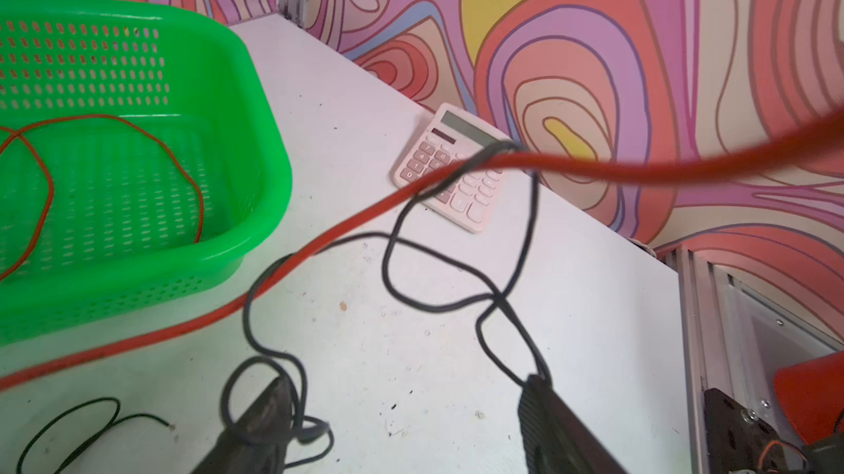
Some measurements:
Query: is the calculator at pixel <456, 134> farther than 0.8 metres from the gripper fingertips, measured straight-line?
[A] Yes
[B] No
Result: B
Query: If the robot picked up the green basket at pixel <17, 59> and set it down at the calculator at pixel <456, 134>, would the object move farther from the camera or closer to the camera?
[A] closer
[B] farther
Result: B
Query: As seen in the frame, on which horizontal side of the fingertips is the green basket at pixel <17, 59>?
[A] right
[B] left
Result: B
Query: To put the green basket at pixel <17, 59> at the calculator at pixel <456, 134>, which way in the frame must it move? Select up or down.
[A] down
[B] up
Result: A
